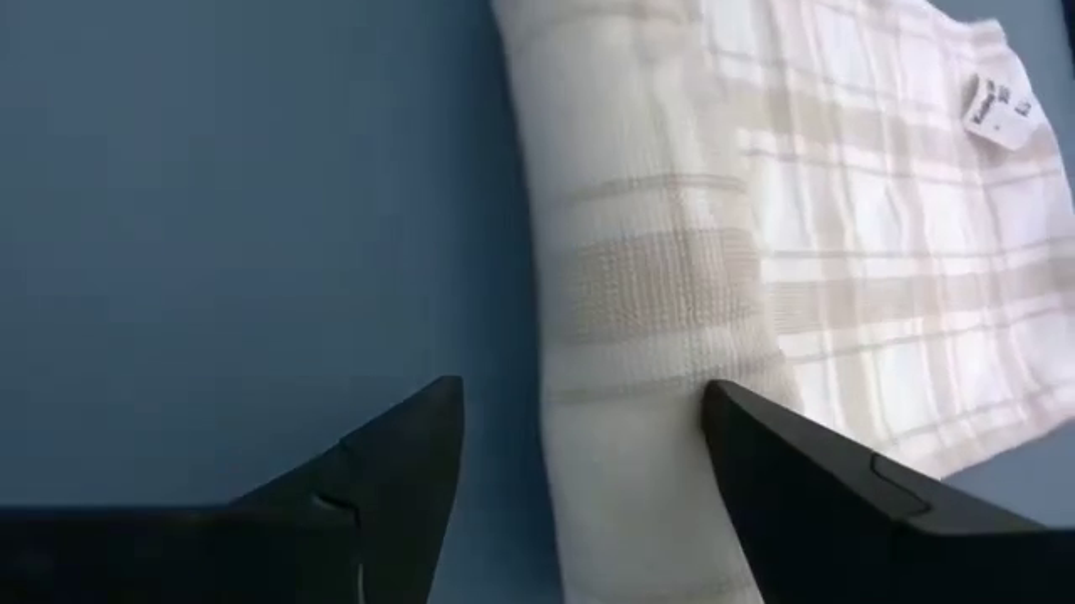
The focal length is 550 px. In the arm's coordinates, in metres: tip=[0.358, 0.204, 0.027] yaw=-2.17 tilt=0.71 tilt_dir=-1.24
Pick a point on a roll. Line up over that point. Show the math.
Roll: pixel (649, 286)
Going straight down, the gripper lands at: (578, 398)
Offset right in the image ≈ 0.010 m
Offset up in the image ≈ 0.023 m
Image right, in the arm's axes = (cos(yaw), sin(yaw)) = (cos(-2.17), sin(-2.17)) = (-0.564, -0.826)
Image up, in the arm's axes = (-sin(yaw), cos(yaw)) = (0.826, -0.564)
Move = offset right × image right + offset up × image up = 0.010 × (-0.564, -0.826) + 0.023 × (0.826, -0.564) = (0.013, -0.021) m
Goal = tip + move = (0.358, 0.204) + (0.013, -0.021) = (0.371, 0.183) m
Length of the move = √(0.013² + (-0.021)²) = 0.025 m
Already lined up (within 0.02 m)? 0.025 ≥ 0.02, so no
